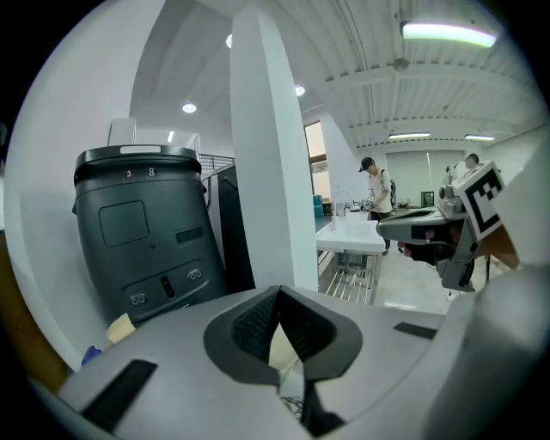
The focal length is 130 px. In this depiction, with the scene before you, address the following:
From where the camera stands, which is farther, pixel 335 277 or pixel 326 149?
pixel 326 149

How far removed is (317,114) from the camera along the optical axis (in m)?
4.38

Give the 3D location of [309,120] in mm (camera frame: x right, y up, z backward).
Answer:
(1433, 4291, -4646)

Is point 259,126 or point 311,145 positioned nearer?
point 259,126

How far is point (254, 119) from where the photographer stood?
0.40 metres

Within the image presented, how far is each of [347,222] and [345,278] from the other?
62.9 cm

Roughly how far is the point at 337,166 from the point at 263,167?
509.6 cm

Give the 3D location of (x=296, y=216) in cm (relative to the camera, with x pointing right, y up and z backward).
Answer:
(6.7, 1.6, -43.3)

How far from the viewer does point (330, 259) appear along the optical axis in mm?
1499

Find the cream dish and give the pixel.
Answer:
[281, 347]

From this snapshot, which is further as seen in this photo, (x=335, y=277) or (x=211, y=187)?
(x=335, y=277)

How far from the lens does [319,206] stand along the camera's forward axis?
14.846ft

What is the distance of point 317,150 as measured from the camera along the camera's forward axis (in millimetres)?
4918

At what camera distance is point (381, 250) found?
604mm

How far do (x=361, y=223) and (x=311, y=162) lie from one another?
15.720ft

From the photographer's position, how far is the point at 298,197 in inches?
17.60

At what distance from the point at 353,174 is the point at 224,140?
18.516ft

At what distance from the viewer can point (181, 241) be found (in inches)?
16.70
